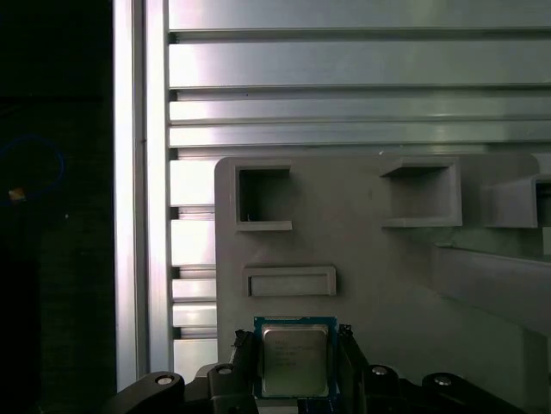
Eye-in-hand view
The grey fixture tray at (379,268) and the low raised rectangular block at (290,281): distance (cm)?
It's about 6.0 cm.
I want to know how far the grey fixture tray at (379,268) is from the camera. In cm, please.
Maybe 22.3 cm.
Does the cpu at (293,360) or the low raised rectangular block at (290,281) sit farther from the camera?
The low raised rectangular block.
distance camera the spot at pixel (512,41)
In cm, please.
Maybe 23.6 cm.
